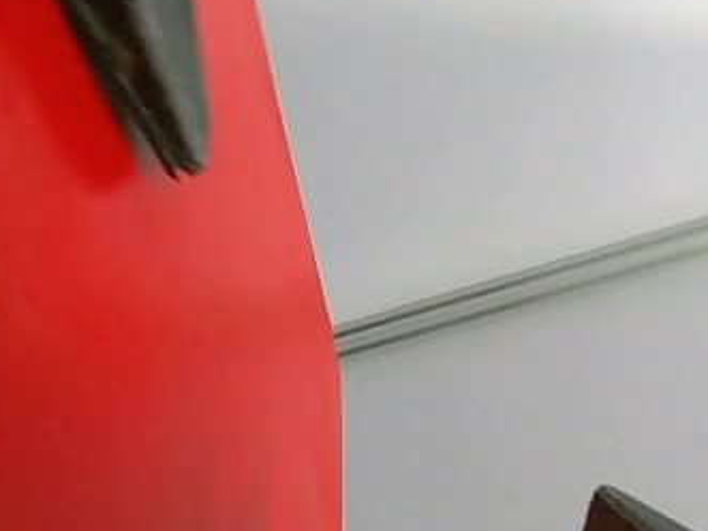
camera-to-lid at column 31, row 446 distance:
0.080 m
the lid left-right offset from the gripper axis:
Left: 0.030 m
